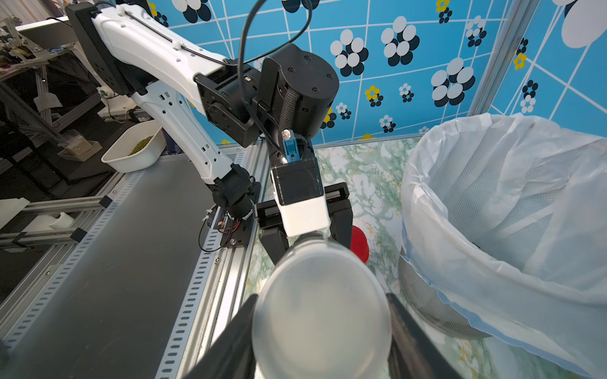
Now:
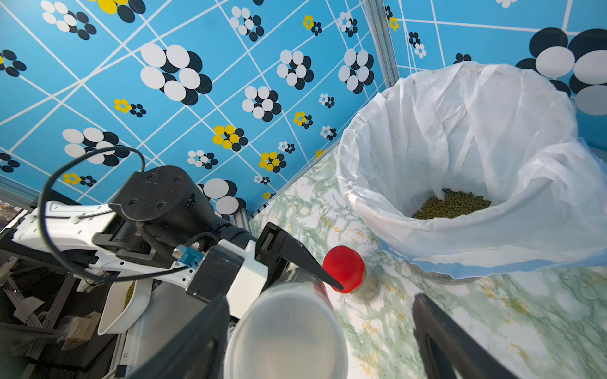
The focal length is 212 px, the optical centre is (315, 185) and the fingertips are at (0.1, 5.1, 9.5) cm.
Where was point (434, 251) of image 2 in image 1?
[459, 289]
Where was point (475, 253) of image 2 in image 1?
[498, 317]
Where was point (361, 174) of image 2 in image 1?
[429, 177]
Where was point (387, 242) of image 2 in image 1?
[415, 252]
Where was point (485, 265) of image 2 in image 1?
[505, 333]
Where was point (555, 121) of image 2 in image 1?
out of view
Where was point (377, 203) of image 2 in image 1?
[440, 212]
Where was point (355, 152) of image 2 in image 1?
[434, 153]
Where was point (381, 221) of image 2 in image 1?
[437, 230]
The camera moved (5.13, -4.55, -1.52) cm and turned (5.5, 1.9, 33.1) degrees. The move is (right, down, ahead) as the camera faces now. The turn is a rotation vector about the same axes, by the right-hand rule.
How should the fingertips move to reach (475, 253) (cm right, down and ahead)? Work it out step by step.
In image 1: (498, 317)
Lens distortion: small
Corrected for the turn = (498, 317) rotated by (-5.5, -1.9, -33.1) degrees = (541, 217)
Shift in x = 541 - 475 = 66 px
Pixels from centre = 541 - 315 = 226 px
Depth = (focal length * move right - pixels from centre * move ahead) / shift = (212 * 5.13 - 226 * (-1.52)) / 66 = (1087.56 - (-343.52)) / 66 = 1431.08 / 66 = 21.7 cm
Right of the camera ≈ 16.3 cm
Down from the camera ≈ 6.6 cm
Offset = (right, down, depth) - fingertips = (16.3, 6.6, 21.7) - (0.1, 5.1, 9.5) = (16.2, 1.5, 12.2) cm
Between the fingers? no
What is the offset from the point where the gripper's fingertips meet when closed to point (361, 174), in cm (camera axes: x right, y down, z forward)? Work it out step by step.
In image 1: (429, 177)
Lens distortion: small
Corrected for the turn = (429, 177) rotated by (-5.5, -1.9, -33.1) degrees = (403, 139)
Shift in x = 403 - 361 = 42 px
Pixels from centre = 403 - 315 = 88 px
Depth = (focal length * move right - pixels from centre * move ahead) / shift = (212 * 5.13 - 88 * (-1.52)) / 42 = (1087.56 - (-133.76)) / 42 = 1221.32 / 42 = 29.1 cm
Right of the camera = (x - centre x) * depth / focal length = (361 - 315) * 29.1 / 212 = 6.3 cm
Down from the camera = (y - centre y) * depth / focal length = (174 - 185) * 29.1 / 212 = -1.5 cm
Offset = (right, down, depth) - fingertips = (6.3, -1.5, 29.1) - (0.1, 5.1, 9.5) = (6.2, -6.6, 19.6) cm
Between the fingers? no
